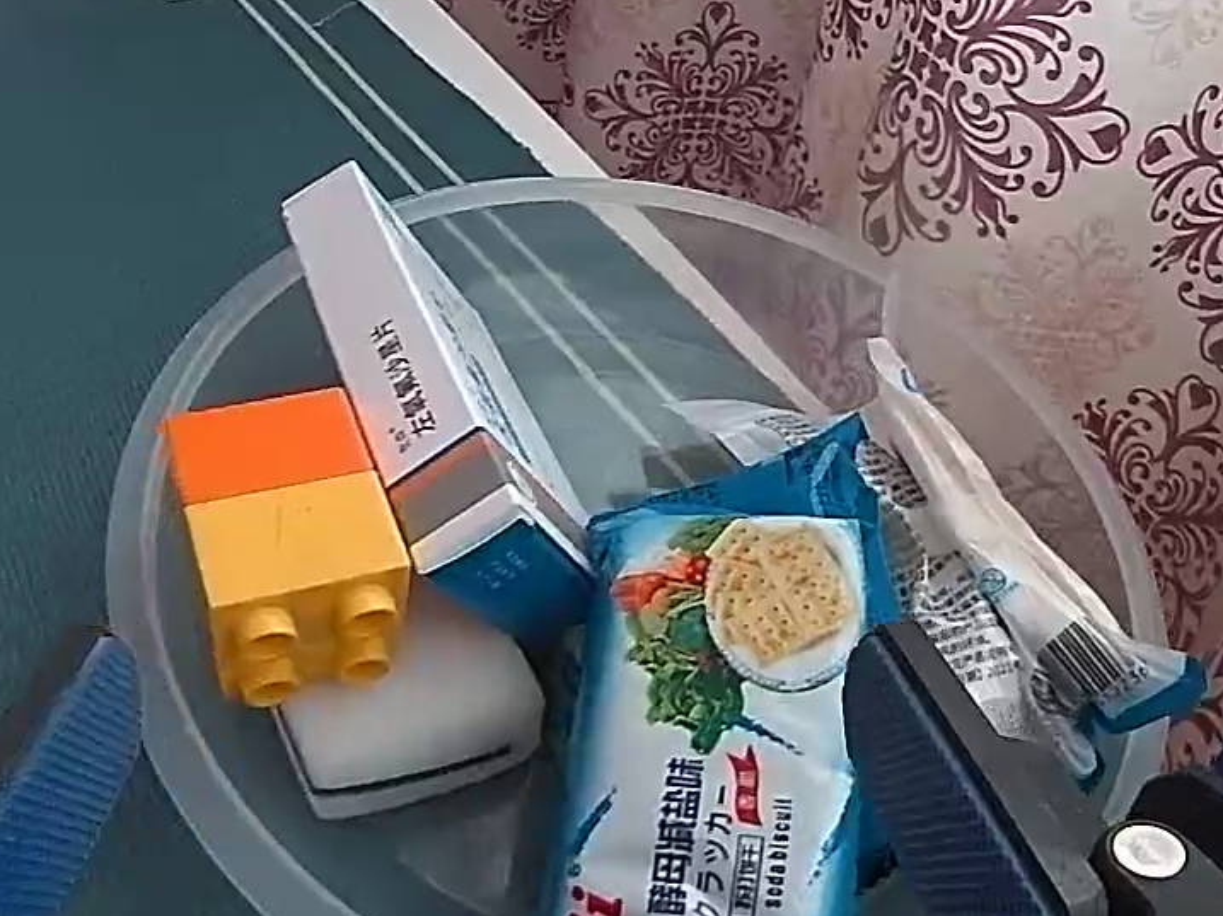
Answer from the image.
Operator: Compared to 0.02 m, is the orange-yellow block at 297,539 wider? Yes or no?
Robot: Yes.
Operator: Find the distance between the blue cracker packet at 713,802 and the camera. [m] No need to be exact. Number only.
Robot: 0.14
Operator: Give an estimate of the overall length of the orange-yellow block at 297,539. [m] No need to be exact. Number only.
Robot: 0.05
